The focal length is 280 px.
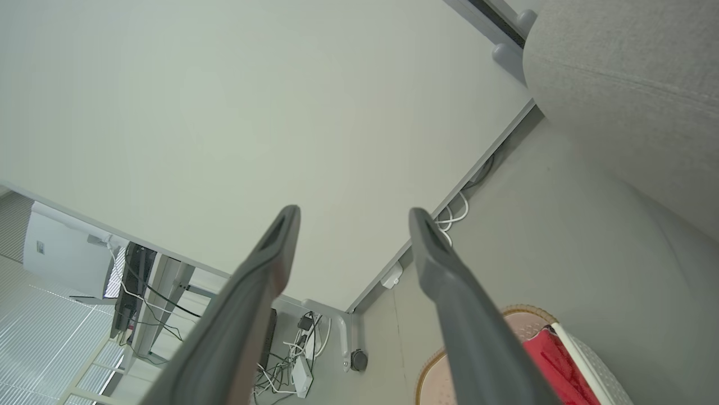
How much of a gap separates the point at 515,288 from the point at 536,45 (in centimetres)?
46.6

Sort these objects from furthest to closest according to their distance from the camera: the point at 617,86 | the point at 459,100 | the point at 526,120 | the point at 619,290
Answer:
the point at 526,120, the point at 459,100, the point at 619,290, the point at 617,86

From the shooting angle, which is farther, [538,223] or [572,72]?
[538,223]

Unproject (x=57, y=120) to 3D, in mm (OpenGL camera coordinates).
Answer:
(-739, 198, -636)

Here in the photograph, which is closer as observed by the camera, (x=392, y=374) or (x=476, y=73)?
(x=476, y=73)

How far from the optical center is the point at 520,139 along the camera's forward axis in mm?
755

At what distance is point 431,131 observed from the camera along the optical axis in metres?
0.702

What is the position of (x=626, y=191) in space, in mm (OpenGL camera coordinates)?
(483, 16, -470)

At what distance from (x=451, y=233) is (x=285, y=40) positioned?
2.217 ft

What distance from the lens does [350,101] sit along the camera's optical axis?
656 mm

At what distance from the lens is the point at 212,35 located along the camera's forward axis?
0.571 meters

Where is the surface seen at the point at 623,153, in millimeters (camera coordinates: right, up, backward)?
(267, 47, -263)

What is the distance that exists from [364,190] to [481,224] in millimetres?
333

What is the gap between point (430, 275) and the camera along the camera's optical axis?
0.266 ft

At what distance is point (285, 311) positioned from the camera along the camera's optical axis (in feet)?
6.856

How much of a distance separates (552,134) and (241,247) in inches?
36.41

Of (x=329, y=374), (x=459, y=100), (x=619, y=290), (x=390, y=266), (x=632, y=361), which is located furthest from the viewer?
(x=329, y=374)

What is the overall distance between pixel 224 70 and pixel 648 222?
86.0 centimetres

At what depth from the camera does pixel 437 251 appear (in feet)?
0.270

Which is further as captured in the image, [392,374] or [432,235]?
[392,374]

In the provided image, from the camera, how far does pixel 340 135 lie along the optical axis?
27.40 inches

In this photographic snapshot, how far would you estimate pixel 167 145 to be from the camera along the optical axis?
68.6 cm

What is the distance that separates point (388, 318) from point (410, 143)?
58.3 centimetres
